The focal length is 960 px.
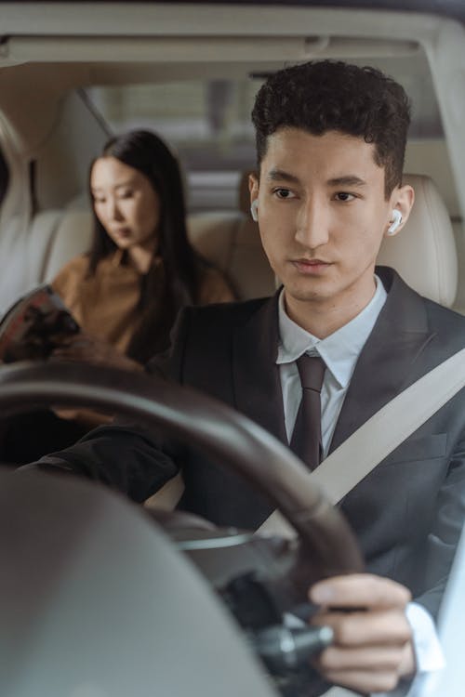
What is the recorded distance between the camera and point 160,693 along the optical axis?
2.28ft

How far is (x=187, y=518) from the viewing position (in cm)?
93

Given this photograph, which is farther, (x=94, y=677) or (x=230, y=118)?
(x=230, y=118)

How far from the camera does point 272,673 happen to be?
31.2 inches

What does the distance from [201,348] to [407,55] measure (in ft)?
1.40

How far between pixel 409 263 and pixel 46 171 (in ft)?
4.76

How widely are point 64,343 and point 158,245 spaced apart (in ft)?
1.18

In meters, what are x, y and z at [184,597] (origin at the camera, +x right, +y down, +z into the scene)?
(-0.04, 0.19, 0.73)

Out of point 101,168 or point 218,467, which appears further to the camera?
point 101,168

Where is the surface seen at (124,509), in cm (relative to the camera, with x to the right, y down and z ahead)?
(-9, 13, 77)

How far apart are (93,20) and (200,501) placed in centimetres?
53

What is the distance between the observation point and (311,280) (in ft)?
3.49

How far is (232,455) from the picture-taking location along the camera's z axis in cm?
74

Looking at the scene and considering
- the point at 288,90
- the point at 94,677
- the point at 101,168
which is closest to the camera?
the point at 94,677

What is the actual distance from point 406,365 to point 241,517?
0.26 m

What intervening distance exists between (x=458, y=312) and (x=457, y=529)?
254 millimetres

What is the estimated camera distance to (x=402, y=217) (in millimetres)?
1081

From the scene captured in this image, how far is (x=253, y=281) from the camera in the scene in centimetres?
127

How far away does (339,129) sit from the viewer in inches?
39.5

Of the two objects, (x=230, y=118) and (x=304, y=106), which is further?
(x=230, y=118)

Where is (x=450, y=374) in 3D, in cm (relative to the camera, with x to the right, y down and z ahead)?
(25, 3, 108)

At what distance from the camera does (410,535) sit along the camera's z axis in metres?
1.05

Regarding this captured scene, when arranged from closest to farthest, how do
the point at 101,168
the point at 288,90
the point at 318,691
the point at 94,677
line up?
the point at 94,677 → the point at 318,691 → the point at 288,90 → the point at 101,168
